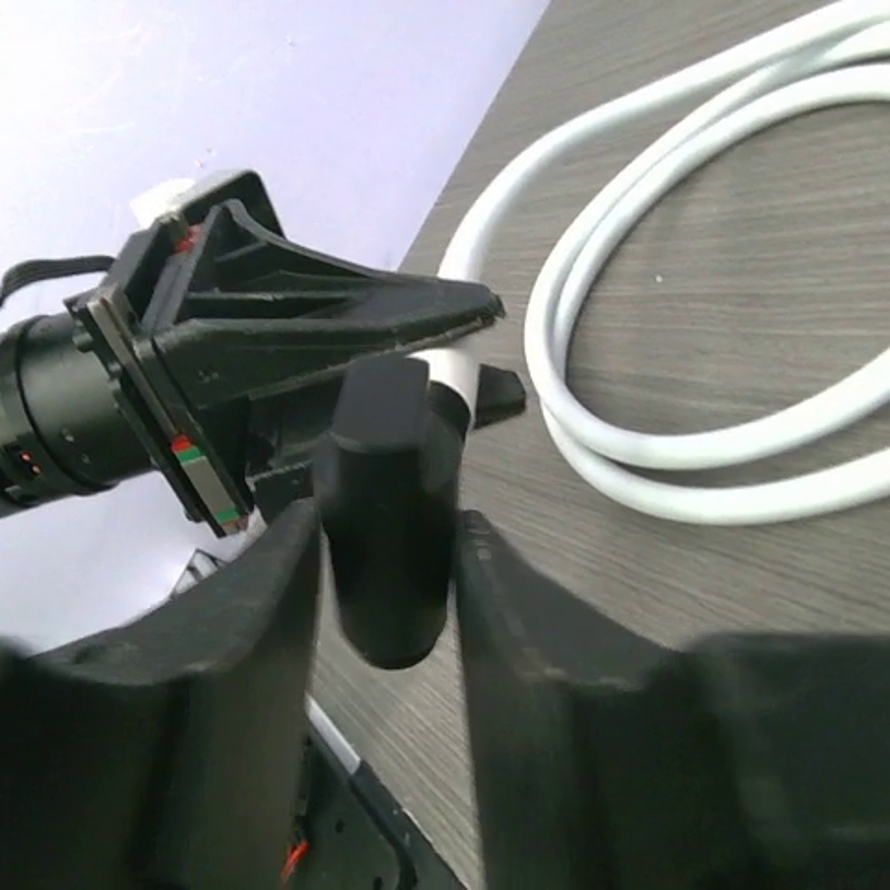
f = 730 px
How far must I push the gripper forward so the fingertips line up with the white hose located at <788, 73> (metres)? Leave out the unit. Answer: 0.281
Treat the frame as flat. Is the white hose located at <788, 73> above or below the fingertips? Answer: above
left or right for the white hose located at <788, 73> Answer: right
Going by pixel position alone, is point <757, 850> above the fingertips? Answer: no
